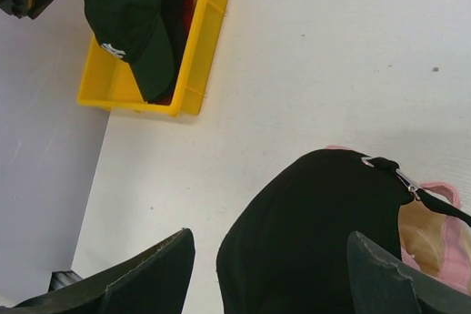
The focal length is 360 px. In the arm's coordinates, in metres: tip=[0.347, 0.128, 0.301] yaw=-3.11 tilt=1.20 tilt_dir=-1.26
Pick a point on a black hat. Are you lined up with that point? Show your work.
Black hat: pixel (283, 275)
Spot straight below the gripper: (329, 248)
Error right in the image ≈ -0.024 m
Error up in the image ≈ -0.014 m
Image right, in the arm's axes = (cos(yaw), sin(yaw)) = (cos(-3.11), sin(-3.11)) = (-1.000, -0.032)
Image up, in the arm's axes = (-sin(yaw), cos(yaw)) = (0.032, -1.000)
Move = error right * image right + error up * image up = -0.024 * (-1.000, -0.032) + (-0.014) * (0.032, -1.000) = (0.024, 0.015) m
Target = tip + move = (0.347, 0.128) + (0.024, 0.015) = (0.371, 0.143) m
Distance to move = sqrt(0.024^2 + 0.015^2) = 0.028 m
Lined up (within 0.02 m)? 0.028 >= 0.02, so no
